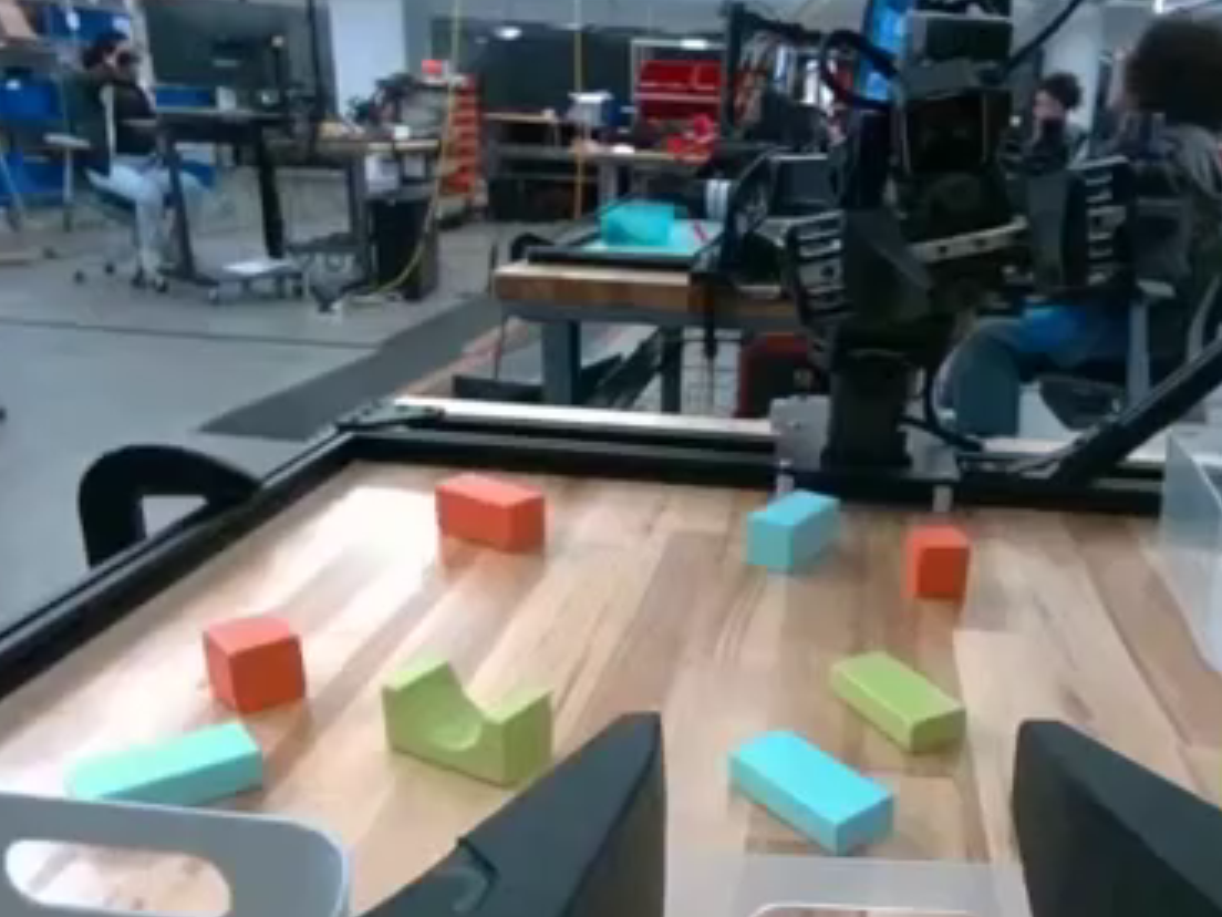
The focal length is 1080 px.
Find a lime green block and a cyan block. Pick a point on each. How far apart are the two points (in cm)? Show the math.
Lime green block: at (881, 689), depth: about 47.1 cm
Cyan block: at (791, 779), depth: about 40.3 cm
Gap in the image plane: about 4.9 cm
Depth gap = 47.1 - 40.3 = 6.8 cm
Total distance = sqrt(gap in the image plane^2 + depth gap^2) = sqrt(4.9^2 + 6.8^2) = 8.4 cm
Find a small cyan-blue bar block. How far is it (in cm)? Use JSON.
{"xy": [791, 526], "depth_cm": 61.2}
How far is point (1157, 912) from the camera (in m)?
0.073
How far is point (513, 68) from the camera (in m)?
4.359
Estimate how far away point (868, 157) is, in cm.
63.5
